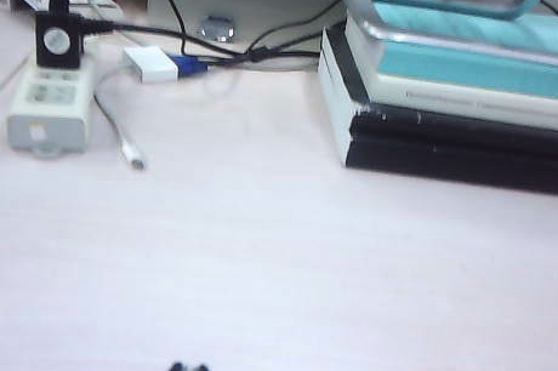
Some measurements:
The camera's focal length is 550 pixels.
the power strip breadth ... 5.7 cm.
the power strip depth value ... 41.1 cm.
